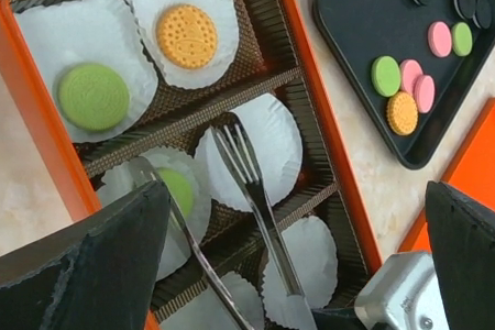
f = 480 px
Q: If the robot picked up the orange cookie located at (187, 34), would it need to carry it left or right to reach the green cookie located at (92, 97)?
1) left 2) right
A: 1) left
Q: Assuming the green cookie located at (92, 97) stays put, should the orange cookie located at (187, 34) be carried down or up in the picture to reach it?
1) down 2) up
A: 1) down
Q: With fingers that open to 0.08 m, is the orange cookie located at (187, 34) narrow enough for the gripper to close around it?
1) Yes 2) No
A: 1) Yes
